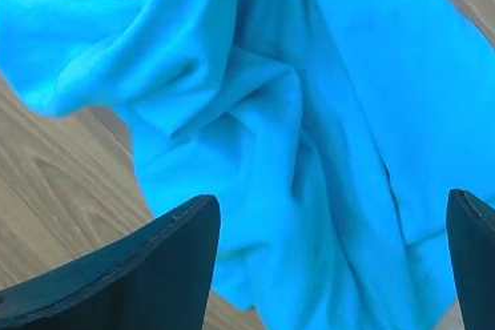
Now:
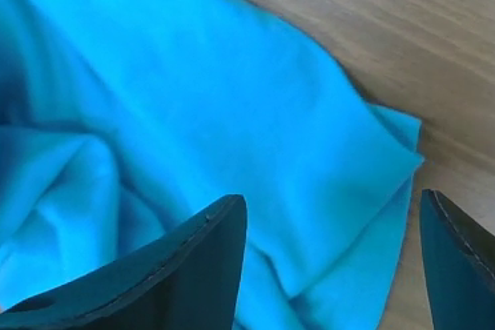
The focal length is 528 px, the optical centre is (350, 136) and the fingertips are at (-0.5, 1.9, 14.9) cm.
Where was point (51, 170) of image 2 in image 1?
[255, 83]
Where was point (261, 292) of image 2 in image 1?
[386, 232]
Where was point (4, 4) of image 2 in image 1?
out of view
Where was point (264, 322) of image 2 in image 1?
[378, 259]
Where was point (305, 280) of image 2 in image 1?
[423, 232]
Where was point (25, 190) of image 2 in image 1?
[233, 91]
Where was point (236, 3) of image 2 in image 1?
[444, 2]
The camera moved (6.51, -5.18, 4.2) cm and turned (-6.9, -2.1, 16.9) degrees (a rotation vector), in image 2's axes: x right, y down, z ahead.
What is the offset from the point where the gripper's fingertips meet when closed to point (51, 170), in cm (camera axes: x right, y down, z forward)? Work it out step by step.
Same point in image 1: (255, 83)
Lens distortion: small
With the camera's turn undone = (255, 83) rotated by (6.9, 2.1, -16.9) degrees = (252, 47)
Parallax in x = 252 - 51 = 201 px
Pixels from centre = 252 - 350 = -98 px
Depth = (focal length * move right - pixels from centre * move ahead) / parallax = (528 * 6.51 - (-98) * 4.2) / 201 = (3437.28 - (-411.6)) / 201 = 3848.88 / 201 = 19.1 cm
Right of the camera = (x - centre x) * depth / focal length = (51 - 350) * 19.1 / 528 = -10.8 cm
Down from the camera = (y - centre y) * depth / focal length = (170 - 136) * 19.1 / 528 = 1.2 cm
Offset = (right, down, depth) - fingertips = (-10.8, 1.2, 19.1) - (-0.5, 1.9, 14.9) = (-10.3, -0.7, 4.2) cm
Between the fingers? no
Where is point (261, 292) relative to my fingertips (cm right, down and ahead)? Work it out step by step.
Same point in image 1: (386, 232)
Lens distortion: small
With the camera's turn undone = (386, 232) rotated by (6.9, 2.1, -16.9) degrees = (422, 151)
Parallax in x = 422 - 261 = 161 px
Pixels from centre = 422 - 350 = 72 px
Depth = (focal length * move right - pixels from centre * move ahead) / parallax = (528 * 6.51 - 72 * 4.2) / 161 = (3437.28 - 302.4) / 161 = 3134.88 / 161 = 19.5 cm
Right of the camera = (x - centre x) * depth / focal length = (261 - 350) * 19.5 / 528 = -3.3 cm
Down from the camera = (y - centre y) * depth / focal length = (292 - 136) * 19.5 / 528 = 5.8 cm
Offset = (right, down, depth) - fingertips = (-3.3, 5.8, 19.5) - (-0.5, 1.9, 14.9) = (-2.8, 3.9, 4.6) cm
Between the fingers? no
